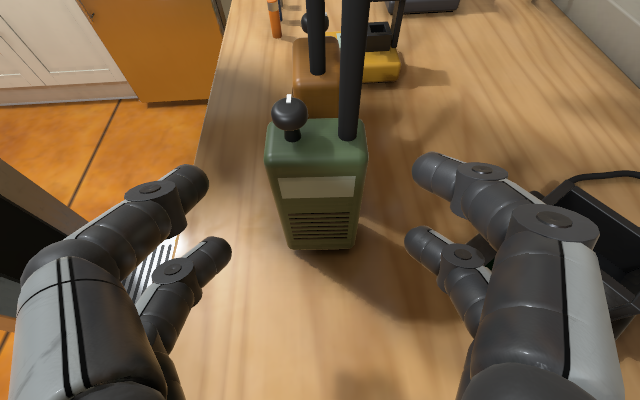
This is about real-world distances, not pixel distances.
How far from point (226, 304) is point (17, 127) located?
213.9 centimetres

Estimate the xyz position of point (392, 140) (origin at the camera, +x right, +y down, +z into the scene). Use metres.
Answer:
(0.076, -0.062, 0.312)

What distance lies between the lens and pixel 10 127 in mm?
1612

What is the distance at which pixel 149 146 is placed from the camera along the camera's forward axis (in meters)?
1.505

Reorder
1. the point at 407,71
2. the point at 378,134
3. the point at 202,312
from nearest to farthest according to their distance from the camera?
the point at 202,312, the point at 378,134, the point at 407,71

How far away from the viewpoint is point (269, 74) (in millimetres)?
380

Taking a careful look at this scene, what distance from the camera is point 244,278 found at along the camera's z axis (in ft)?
0.773

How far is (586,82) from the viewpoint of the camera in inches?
13.93

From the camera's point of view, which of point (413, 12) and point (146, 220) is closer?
point (146, 220)

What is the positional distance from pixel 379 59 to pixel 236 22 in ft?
0.816

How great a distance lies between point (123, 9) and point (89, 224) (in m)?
1.592

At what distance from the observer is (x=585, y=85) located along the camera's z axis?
351 mm

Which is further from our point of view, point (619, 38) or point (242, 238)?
point (619, 38)

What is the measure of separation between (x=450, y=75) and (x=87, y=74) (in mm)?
1827

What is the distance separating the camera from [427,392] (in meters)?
0.191

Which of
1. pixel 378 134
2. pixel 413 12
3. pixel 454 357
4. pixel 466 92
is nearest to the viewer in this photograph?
pixel 454 357

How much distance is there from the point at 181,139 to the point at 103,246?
1621 millimetres

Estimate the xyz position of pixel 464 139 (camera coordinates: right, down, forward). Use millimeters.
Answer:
(150, -63, 310)

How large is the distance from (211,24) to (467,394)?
5.154 ft

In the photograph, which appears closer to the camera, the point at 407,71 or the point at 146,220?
the point at 146,220

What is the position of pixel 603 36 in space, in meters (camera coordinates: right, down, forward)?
(0.361, -0.208, 0.381)

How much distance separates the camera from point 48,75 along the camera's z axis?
1507 mm

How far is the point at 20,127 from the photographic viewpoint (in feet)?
5.281
